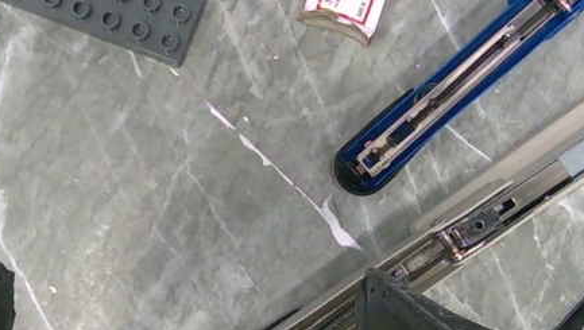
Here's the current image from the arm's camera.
Where in the image can you see the blue stapler? Write None for anything that's not in the picture.
(515,28)
Please report the distance between the lens and the spot at (246,209).
around 30.2 centimeters
Distance between the spot at (151,107) and the silver stapler seen at (447,239) please
Write None for anything that's not in the picture.
around 16.1 centimeters
